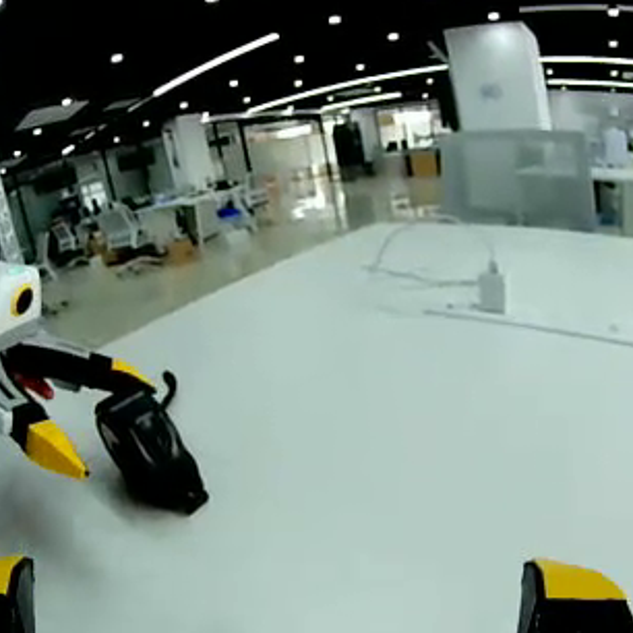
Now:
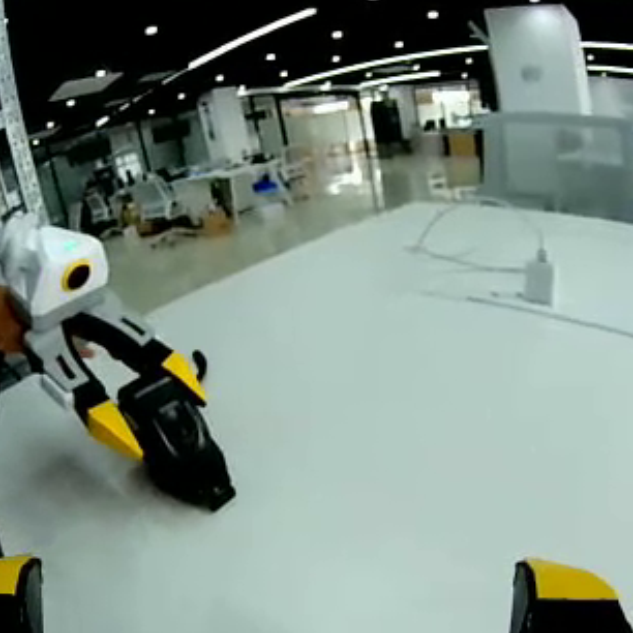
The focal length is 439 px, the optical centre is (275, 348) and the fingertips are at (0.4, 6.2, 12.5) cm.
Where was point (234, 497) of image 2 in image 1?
[208, 501]
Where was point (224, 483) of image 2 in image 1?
[198, 488]
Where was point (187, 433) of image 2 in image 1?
[162, 442]
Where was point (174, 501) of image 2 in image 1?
[151, 509]
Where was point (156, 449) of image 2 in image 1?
[133, 459]
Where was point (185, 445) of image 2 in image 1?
[160, 453]
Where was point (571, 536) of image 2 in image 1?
[553, 538]
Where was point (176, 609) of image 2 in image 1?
[159, 611]
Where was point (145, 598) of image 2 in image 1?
[129, 602]
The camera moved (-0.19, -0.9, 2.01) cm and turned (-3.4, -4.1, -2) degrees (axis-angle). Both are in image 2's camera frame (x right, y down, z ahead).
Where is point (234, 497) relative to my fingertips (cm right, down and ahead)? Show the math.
Match in image 1: (208, 501)
Lens distortion: too large to triangulate
Depth ~ 30.3 cm
Right of the camera ~ -3.0 cm
Down from the camera ~ 10.7 cm
Offset = (right, down, depth) - fingertips = (-3.0, 10.7, 30.3) - (0.4, 6.2, 12.5) = (-3.4, 4.5, 17.8) cm
Would the fingertips close on that exact spot? no
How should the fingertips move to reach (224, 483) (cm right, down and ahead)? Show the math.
Match in image 1: (198, 488)
Lens distortion: too large to triangulate
Depth ~ 30.1 cm
Right of the camera ~ -3.7 cm
Down from the camera ~ 9.6 cm
Offset = (right, down, depth) - fingertips = (-3.7, 9.6, 30.1) - (0.4, 6.2, 12.5) = (-4.1, 3.4, 17.6) cm
Would the fingertips close on that exact spot? no
